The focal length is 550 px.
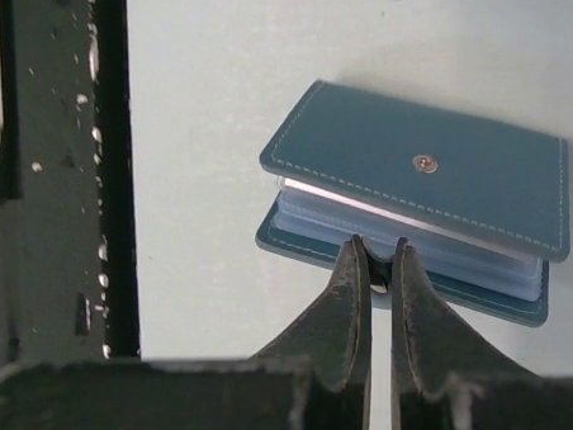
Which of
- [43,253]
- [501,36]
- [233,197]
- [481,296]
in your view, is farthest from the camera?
[43,253]

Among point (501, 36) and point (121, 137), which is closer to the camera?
point (501, 36)

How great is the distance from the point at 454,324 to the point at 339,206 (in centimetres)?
9.5

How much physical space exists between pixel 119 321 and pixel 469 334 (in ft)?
0.716

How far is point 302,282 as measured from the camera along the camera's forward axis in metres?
0.247

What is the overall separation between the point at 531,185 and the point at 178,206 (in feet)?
0.514

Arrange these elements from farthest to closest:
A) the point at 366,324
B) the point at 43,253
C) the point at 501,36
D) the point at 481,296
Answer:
the point at 43,253
the point at 501,36
the point at 481,296
the point at 366,324

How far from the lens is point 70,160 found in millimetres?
272

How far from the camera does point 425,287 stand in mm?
106

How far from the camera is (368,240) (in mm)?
178

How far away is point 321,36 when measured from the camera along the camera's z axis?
9.29 inches

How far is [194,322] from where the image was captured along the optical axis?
0.263m

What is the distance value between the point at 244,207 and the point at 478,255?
0.379 feet

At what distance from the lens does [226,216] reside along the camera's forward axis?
0.837ft

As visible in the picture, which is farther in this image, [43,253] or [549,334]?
[43,253]

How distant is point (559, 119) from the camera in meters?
0.210

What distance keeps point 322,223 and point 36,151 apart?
0.523 feet

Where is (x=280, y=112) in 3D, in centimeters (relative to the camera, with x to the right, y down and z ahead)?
(-0.2, -4.5, 24.4)

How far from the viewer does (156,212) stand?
0.265 meters

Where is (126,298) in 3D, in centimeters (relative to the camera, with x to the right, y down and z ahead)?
(-7.2, 3.8, 27.3)

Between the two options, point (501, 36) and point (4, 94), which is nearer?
point (501, 36)

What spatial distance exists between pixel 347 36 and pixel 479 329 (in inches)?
5.46

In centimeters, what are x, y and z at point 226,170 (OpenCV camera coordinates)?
(-2.6, -2.0, 25.3)
